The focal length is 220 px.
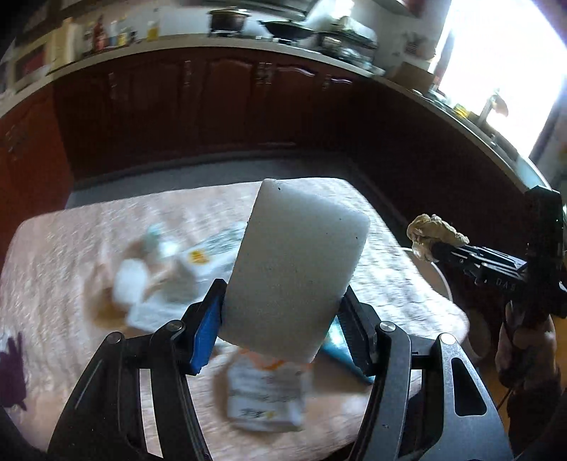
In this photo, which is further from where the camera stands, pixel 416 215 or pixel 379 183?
pixel 379 183

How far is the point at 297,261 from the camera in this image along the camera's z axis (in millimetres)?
97

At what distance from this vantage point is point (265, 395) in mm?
172

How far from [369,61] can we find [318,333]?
78.32 inches

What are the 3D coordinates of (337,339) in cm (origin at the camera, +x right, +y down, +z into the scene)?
(6.4, 11.8, 21.7)

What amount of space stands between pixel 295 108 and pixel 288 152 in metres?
0.34

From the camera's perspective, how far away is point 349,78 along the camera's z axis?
111.1 centimetres

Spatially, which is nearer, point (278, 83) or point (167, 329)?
point (167, 329)

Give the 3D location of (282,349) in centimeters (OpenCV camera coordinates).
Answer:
(0.1, 6.0, 10.1)

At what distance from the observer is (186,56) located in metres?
0.69

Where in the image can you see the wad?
(434,236)

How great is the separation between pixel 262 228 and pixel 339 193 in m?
0.38

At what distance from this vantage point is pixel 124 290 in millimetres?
193

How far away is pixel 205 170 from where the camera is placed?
3.924 feet

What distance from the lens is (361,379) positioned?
0.20 m

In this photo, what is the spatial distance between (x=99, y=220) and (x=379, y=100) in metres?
1.56

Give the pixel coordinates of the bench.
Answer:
[71,248]

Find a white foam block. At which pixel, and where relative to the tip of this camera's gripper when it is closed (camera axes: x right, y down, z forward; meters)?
(294,266), offset (0.007, -0.020, -0.033)

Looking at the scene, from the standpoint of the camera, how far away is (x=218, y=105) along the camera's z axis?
980 mm

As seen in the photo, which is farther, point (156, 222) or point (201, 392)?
point (156, 222)
